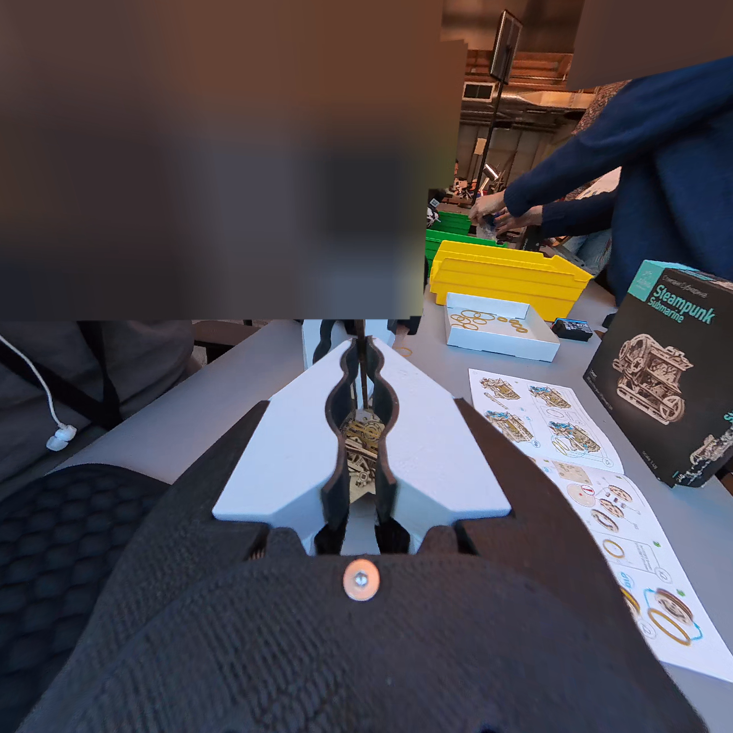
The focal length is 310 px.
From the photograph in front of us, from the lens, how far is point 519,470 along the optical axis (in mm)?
73

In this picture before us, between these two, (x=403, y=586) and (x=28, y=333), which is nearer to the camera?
(x=403, y=586)

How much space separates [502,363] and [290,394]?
44.5 centimetres

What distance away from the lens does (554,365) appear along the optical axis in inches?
19.03

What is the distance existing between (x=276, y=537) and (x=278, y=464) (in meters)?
0.018

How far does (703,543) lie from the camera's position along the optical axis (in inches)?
9.80

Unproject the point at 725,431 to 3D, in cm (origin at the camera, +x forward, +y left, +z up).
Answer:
(25.1, -29.2, -5.3)

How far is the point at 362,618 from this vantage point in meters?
0.046

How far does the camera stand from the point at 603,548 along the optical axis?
235mm

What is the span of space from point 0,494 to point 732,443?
58.1 centimetres

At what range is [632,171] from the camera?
2.280ft

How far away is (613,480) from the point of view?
0.288 meters

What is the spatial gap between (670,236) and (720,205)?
87 millimetres

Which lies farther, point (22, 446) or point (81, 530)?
point (22, 446)

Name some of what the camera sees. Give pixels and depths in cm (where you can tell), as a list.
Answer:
- sheet (575,456): 31.4 cm
- model (363,448): 24.1 cm
- strip (364,369)
- box (670,373): 30.6 cm
- yellow bin (507,277): 60.8 cm

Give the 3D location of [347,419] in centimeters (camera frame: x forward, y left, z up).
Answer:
(24.8, 1.5, -4.3)

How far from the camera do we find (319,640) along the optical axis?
0.044 m

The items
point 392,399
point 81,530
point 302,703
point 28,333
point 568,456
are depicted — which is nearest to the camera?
point 302,703
